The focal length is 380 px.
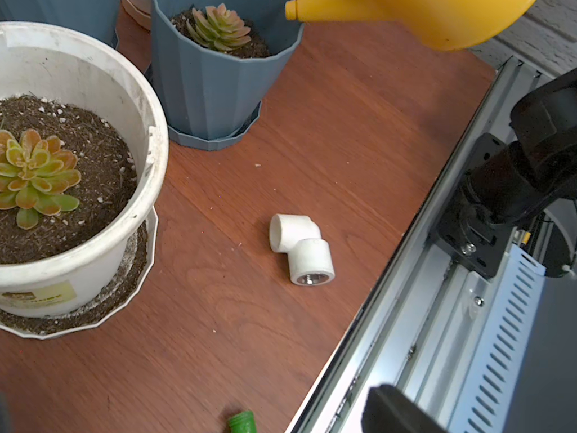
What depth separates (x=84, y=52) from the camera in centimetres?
22.2

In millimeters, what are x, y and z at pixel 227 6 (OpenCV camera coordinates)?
(-65, -208, 385)

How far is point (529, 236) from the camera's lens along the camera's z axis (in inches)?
20.44

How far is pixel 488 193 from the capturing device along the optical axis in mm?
478

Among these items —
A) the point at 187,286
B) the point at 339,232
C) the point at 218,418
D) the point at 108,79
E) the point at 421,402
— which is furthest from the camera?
the point at 339,232

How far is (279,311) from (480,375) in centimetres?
18.9

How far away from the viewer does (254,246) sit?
369 millimetres

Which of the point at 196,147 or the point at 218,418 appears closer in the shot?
the point at 218,418

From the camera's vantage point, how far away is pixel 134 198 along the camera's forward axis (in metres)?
0.183

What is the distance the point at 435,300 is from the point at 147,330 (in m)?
0.284

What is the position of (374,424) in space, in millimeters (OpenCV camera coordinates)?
(18, 46, 103)

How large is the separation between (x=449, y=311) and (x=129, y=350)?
30.4 cm

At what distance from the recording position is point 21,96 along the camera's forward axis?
0.232 meters

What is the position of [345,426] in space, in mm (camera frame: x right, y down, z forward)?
(39, 156, 339)

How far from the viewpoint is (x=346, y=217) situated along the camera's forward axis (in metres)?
0.430

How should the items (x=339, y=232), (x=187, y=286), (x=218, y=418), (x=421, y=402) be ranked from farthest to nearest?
1. (x=339, y=232)
2. (x=421, y=402)
3. (x=187, y=286)
4. (x=218, y=418)

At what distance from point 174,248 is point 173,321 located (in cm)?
6.0

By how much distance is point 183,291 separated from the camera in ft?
1.055

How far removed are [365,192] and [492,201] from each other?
13.1cm

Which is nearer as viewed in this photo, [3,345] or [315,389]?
[3,345]

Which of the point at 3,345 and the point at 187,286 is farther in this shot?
the point at 187,286

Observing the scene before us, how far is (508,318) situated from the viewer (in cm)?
45.1
